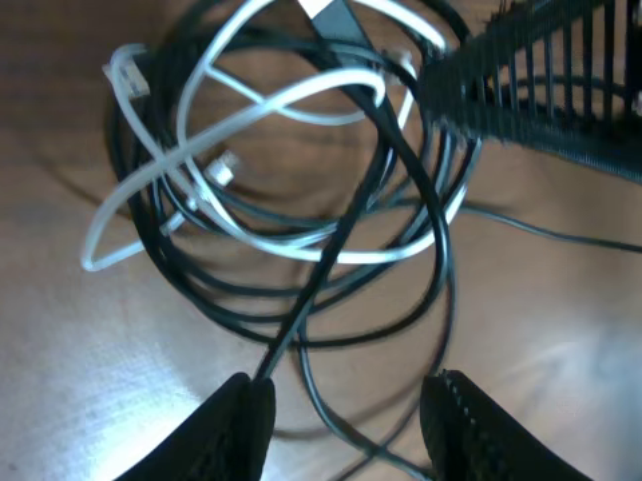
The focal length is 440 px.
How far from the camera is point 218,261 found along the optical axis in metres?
0.206

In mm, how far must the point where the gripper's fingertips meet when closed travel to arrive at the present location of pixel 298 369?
136

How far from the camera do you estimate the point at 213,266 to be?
20.4 cm

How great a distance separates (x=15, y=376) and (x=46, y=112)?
0.333ft

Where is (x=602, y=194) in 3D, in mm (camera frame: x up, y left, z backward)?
(40, -243, -359)

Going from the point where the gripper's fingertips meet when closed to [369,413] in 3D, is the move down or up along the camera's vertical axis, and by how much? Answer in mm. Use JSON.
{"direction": "down", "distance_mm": 66}

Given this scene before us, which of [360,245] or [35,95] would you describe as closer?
[35,95]

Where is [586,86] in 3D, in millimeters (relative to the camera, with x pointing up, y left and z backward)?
(41, -71, -112)

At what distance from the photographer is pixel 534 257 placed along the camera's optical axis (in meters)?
0.316

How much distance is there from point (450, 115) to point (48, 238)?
6.17 inches

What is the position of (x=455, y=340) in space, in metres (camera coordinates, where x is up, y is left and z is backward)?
(-0.065, -0.088, -0.279)

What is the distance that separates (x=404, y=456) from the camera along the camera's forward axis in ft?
0.855

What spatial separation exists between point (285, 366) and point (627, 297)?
1.118 feet

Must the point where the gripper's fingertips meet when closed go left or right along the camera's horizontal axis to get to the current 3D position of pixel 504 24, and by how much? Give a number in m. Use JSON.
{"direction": "right", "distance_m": 0.046}

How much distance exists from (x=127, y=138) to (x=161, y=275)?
0.060 m

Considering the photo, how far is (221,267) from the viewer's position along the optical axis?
0.677ft

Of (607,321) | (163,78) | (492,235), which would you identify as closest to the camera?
(163,78)

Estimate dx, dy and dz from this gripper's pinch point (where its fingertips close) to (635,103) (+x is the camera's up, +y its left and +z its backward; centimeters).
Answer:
(6.8, -7.3, -0.7)

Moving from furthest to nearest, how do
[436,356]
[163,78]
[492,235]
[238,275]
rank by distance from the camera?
1. [492,235]
2. [436,356]
3. [238,275]
4. [163,78]

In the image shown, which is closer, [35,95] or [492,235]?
[35,95]

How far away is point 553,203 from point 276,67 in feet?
0.776

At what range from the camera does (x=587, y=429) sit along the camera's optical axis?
13.95 inches

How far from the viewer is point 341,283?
0.777 feet

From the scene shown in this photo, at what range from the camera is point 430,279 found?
26.7 centimetres

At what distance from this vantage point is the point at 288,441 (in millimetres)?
224

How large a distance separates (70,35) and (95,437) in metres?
0.163

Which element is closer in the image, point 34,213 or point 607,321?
point 34,213
